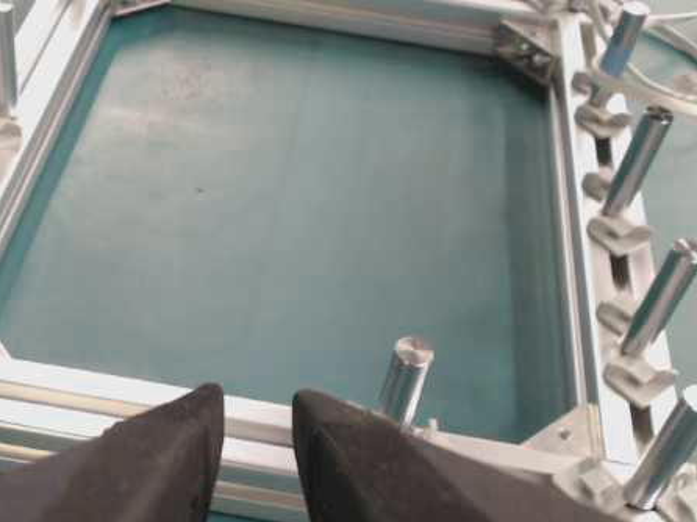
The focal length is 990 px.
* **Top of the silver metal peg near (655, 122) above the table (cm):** 8.4
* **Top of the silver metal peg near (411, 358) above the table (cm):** 6.9
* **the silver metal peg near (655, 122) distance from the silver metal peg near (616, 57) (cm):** 8.4
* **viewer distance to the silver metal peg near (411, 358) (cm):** 32.1
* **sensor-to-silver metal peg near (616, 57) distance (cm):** 46.6
